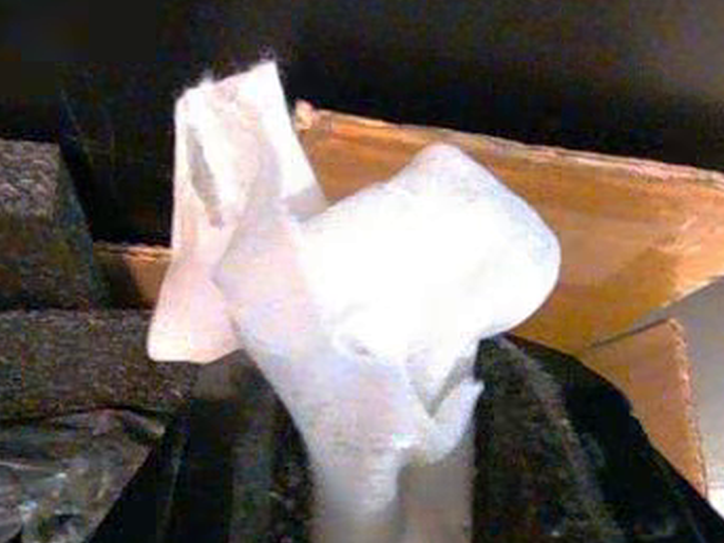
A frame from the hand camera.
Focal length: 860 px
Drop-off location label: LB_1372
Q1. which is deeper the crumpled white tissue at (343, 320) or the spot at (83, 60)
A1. the spot at (83, 60)

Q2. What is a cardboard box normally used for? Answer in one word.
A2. Storage

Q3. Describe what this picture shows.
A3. A crumpled, thin white sheet of material sticks up in front of brown cardboard, with dark, rough-looking material around it.

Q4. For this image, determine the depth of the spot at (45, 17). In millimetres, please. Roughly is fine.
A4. about 155 mm

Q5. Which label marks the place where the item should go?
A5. LB_1372

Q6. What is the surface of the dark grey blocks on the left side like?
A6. It looks rough and speckled, with a grainy texture.

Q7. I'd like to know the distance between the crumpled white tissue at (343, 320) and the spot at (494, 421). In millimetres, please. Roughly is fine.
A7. about 17 mm

